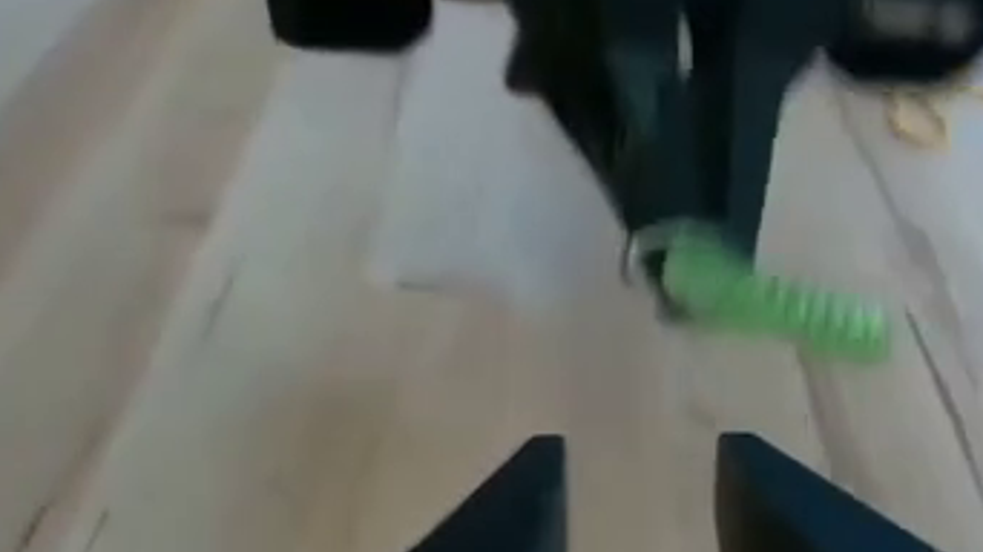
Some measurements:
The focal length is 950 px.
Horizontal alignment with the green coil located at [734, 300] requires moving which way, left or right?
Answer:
right
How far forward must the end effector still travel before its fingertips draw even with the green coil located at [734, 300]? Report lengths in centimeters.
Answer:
8.8 centimeters
